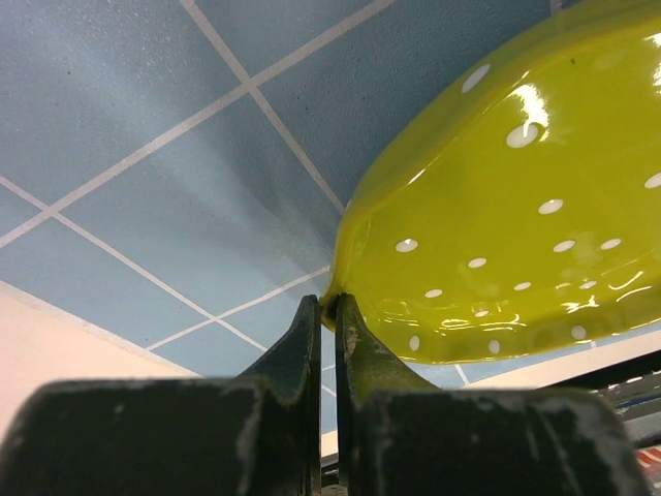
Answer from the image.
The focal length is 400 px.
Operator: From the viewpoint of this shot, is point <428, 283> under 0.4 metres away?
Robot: Yes.
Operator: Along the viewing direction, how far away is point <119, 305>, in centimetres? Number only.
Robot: 17.4
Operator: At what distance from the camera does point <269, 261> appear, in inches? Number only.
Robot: 6.5
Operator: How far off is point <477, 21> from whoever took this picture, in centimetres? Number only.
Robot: 10.5
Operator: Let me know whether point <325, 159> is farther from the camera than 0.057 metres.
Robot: Yes.
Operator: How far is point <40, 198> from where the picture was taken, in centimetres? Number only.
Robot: 12.8
